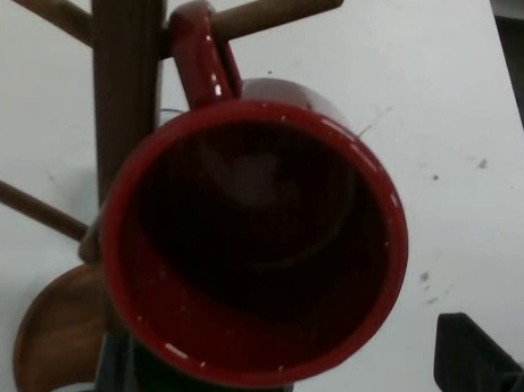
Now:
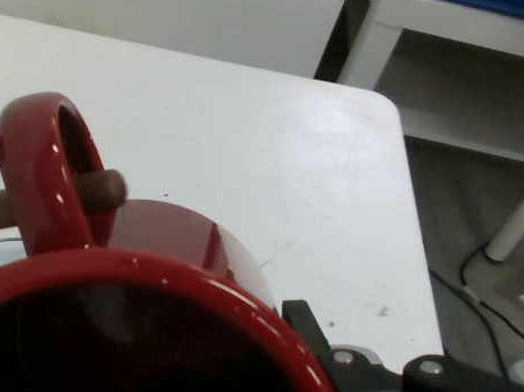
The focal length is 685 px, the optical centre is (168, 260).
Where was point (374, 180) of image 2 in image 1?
[465, 44]
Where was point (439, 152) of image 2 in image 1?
[511, 32]
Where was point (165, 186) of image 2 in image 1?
[267, 65]
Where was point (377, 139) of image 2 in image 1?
[465, 5]
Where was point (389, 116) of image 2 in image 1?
out of view
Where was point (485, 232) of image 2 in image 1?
out of view
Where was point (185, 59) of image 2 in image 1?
out of view
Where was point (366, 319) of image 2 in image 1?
[467, 172]
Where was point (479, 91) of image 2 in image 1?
out of view
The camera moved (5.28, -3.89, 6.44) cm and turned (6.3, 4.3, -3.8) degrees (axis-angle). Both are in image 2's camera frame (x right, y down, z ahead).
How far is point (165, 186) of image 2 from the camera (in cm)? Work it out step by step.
Match in image 1: (267, 65)
Lens distortion: small
With the camera's turn undone = (267, 65) rotated by (-6.3, -4.3, 3.8) degrees = (223, 151)
Parallax in x = 223 - 165 = 58 px
Pixels from centre = 223 - 168 = 55 px
Depth = (focal length * move right - pixels from centre * move ahead) / parallax = (685 * 5.28 - 55 * 6.44) / 58 = (3616.8 - 354.2) / 58 = 3262.6 / 58 = 56.3 cm
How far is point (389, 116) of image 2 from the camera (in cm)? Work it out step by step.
Match in image 1: out of view, so can't triangulate
Depth ≈ 68.9 cm
